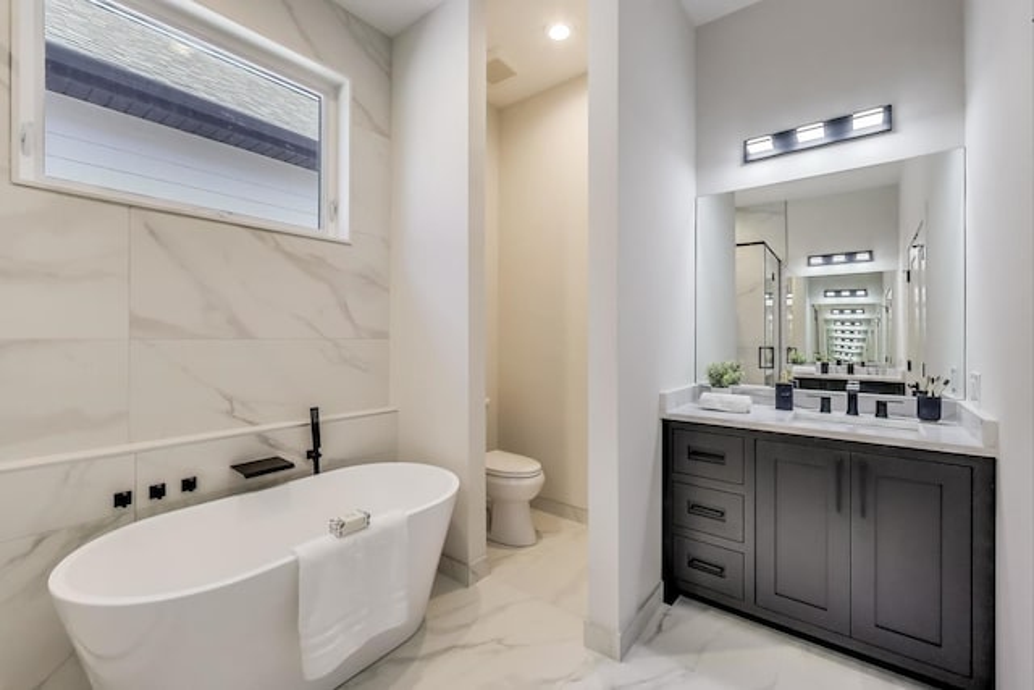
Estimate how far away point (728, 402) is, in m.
2.229
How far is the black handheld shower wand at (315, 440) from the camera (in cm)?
235.0
